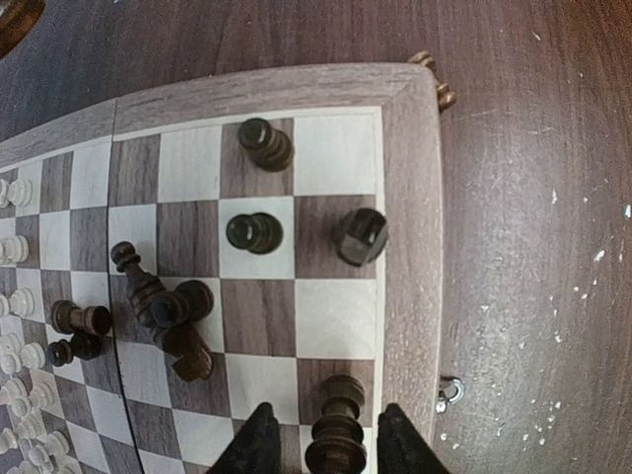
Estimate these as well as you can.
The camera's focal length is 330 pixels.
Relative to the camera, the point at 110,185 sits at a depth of 13.0 cm.
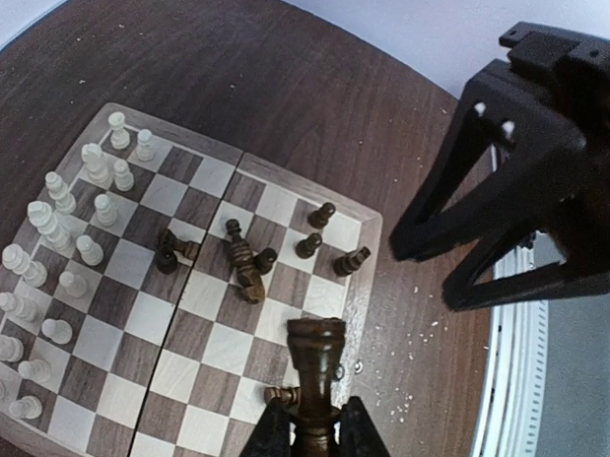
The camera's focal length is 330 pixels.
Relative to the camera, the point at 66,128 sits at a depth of 25.9 cm.
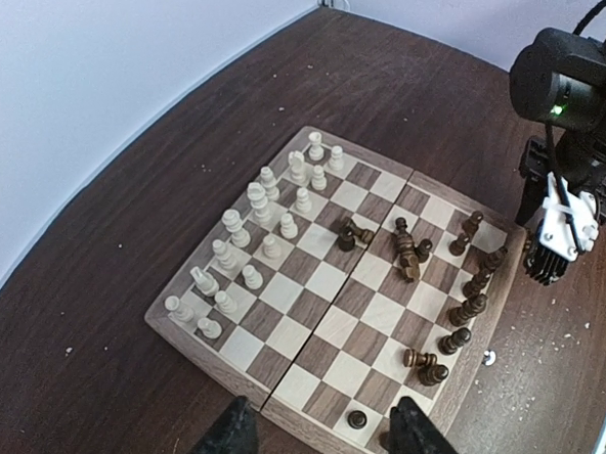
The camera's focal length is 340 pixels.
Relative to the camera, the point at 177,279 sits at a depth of 32.0 cm.
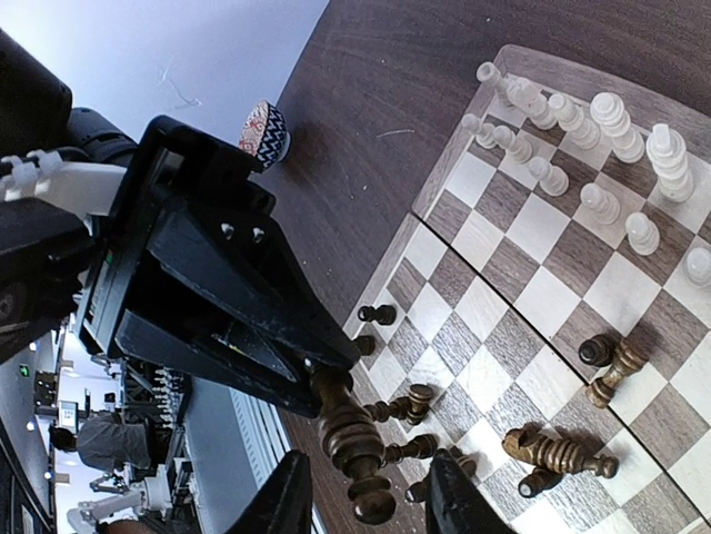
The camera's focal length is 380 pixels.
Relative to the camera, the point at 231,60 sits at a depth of 58.3 cm.
